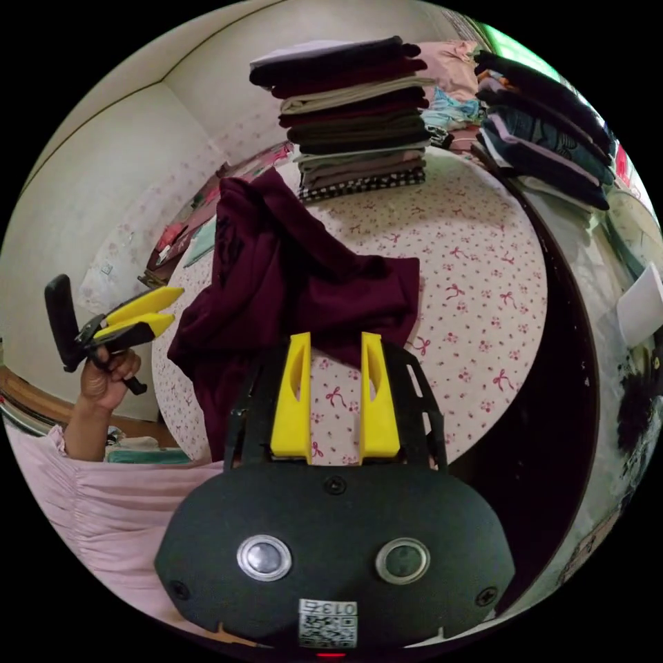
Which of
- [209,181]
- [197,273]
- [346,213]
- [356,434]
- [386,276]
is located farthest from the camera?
[209,181]

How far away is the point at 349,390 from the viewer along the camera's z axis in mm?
259

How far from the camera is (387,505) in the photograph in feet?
0.128

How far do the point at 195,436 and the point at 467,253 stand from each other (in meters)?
0.651

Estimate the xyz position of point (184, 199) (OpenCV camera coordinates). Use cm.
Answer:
(-171.4, -156.7, 150.0)

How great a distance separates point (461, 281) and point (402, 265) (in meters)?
0.100

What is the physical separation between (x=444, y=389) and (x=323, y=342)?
0.181 meters

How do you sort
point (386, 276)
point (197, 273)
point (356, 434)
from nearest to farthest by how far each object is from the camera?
point (356, 434)
point (386, 276)
point (197, 273)

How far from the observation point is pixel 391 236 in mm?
335

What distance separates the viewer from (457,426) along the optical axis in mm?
194

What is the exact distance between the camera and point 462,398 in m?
0.204

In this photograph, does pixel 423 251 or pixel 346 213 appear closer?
pixel 423 251

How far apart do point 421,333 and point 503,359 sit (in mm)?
124

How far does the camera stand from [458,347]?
22.8 centimetres

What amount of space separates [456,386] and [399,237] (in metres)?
0.277

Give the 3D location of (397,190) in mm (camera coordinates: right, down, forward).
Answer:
(161, -359, 385)

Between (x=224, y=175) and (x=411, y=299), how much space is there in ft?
9.852

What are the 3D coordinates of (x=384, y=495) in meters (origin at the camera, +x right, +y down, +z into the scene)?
(0.014, 0.044, 0.041)

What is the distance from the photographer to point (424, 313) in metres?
0.261

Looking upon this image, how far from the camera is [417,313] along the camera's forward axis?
25.9cm

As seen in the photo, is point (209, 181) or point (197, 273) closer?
point (197, 273)

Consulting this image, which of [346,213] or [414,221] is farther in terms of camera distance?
[346,213]

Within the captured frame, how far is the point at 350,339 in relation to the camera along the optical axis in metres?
0.277
